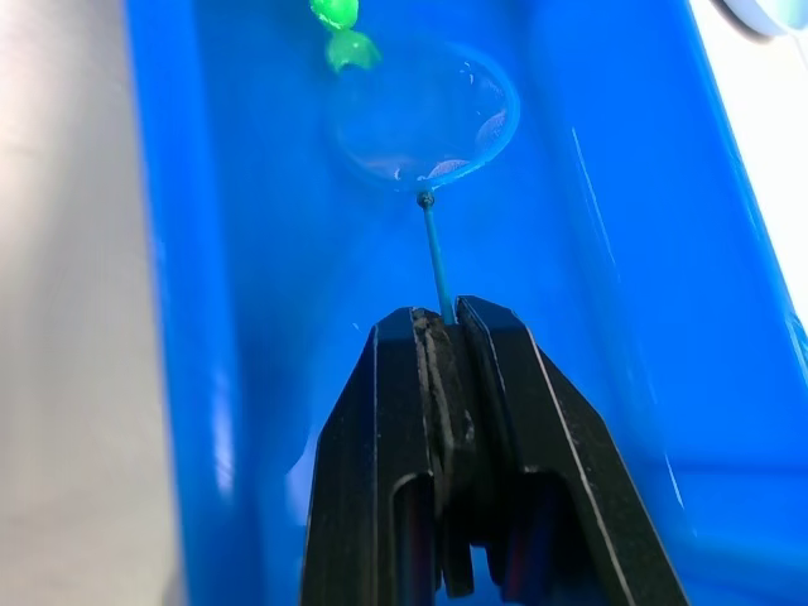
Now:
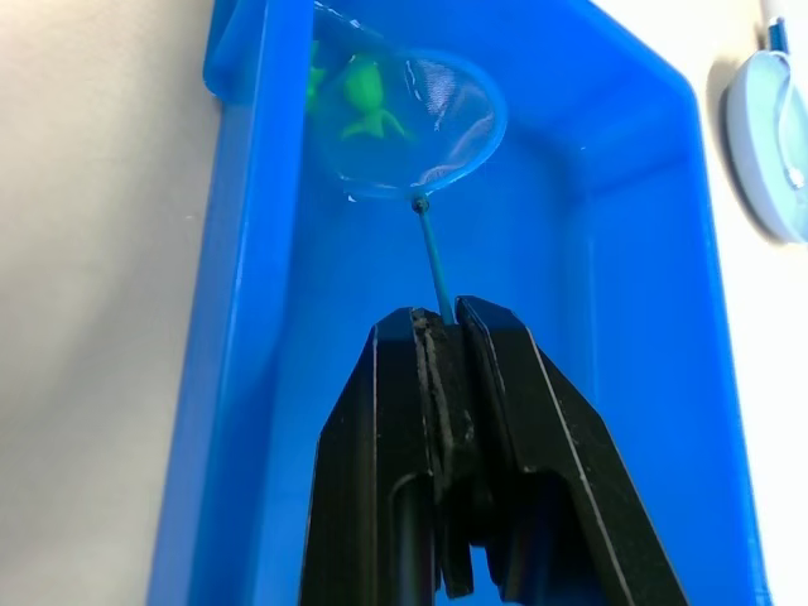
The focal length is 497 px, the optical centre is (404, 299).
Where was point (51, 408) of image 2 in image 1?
[48, 315]
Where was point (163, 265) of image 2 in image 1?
[120, 161]
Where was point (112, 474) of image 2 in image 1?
[129, 367]
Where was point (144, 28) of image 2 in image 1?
out of view
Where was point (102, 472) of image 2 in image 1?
[119, 367]
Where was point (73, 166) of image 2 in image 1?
out of view
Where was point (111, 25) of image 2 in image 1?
out of view
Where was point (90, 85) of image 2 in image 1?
out of view
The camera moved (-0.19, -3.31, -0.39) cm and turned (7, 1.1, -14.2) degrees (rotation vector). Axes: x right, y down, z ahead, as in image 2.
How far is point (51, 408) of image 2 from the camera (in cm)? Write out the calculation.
In image 1: (48, 315)
Lens distortion: small
Without the rotation = (48, 315) rotated by (-7, -1.1, 14.2) degrees = (33, 285)
Shift in y = 285 − 408 = -123 px
Pixels from centre = 285 − 299 = -14 px
Depth = (focal length × move down − pixels from centre × move ahead) ÷ shift = (497 × (-3.31) − (-14) × (-0.39)) ÷ (-123) = (-1645.07 − 5.46) ÷ (-123) = -1650.53 ÷ (-123) = 13.4 cm
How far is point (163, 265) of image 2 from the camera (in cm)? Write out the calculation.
In image 1: (120, 161)
Lens distortion: small
Without the rotation = (120, 161) rotated by (-7, -1.1, 14.2) degrees = (152, 159)
Shift in y = 159 − 265 = -106 px
Pixels from centre = 159 − 299 = -140 px
Depth = (focal length × move down − pixels from centre × move ahead) ÷ shift = (497 × (-3.31) − (-140) × (-0.39)) ÷ (-106) = (-1645.07 − 54.6) ÷ (-106) = -1699.67 ÷ (-106) = 16.0 cm
